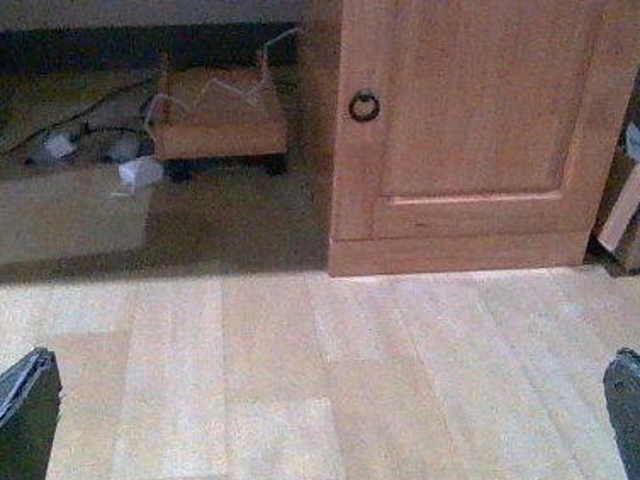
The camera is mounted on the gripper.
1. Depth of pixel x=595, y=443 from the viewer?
Around 79.9 centimetres.
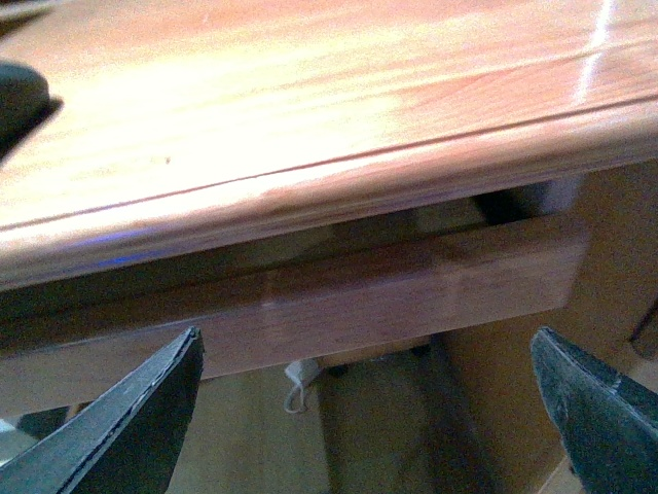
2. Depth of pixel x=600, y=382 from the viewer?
Around 7.9 centimetres.
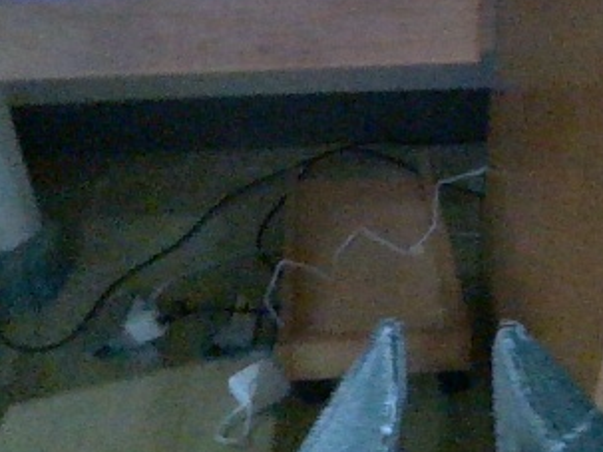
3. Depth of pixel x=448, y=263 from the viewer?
Around 103.4 centimetres.
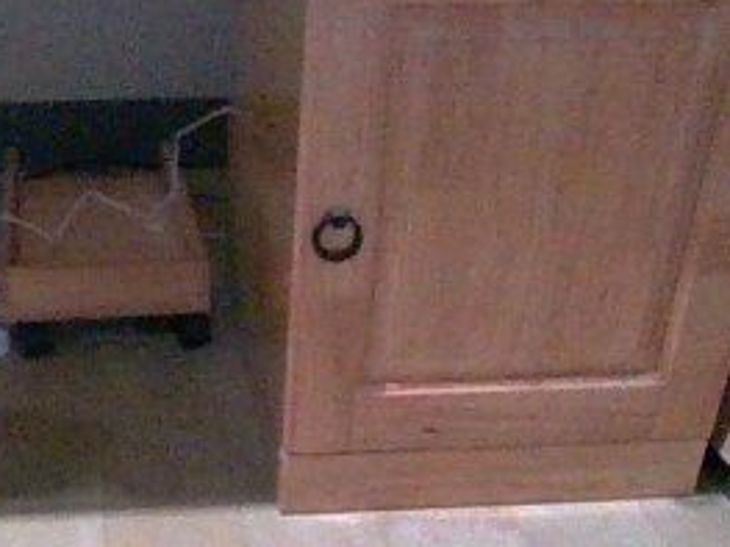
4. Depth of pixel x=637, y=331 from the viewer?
Around 104.1 centimetres.
